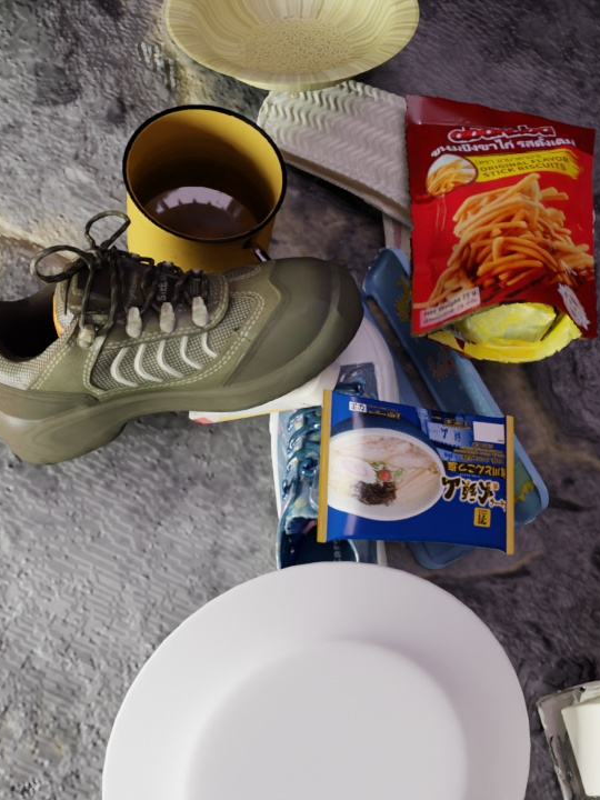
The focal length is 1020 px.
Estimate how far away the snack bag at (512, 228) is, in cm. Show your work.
Opposite edges: (501, 109), (501, 362)
Physical size across the view ~ 17.3 cm
Apparent size = 362 - 109 = 253 px
Depth = focal length * physical size / apparent size = 1020 * 17.3 / 253 = 69.7 cm
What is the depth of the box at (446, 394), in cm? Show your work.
Opposite edges: (378, 256), (530, 524)
Physical size across the view ~ 20.6 cm
Apparent size = sqrt((530 - 378)**2 + (524 - 256)**2) = 308 px
Depth = focal length * physical size / apparent size = 1020 * 20.6 / 308 = 68.2 cm
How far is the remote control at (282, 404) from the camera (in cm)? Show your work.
Opposite edges: (192, 421), (339, 370)
Physical size across the view ~ 9.8 cm
Apparent size = sqrt((339 - 192)**2 + (421 - 370)**2) = 156 px
Depth = focal length * physical size / apparent size = 1020 * 9.8 / 156 = 64.1 cm
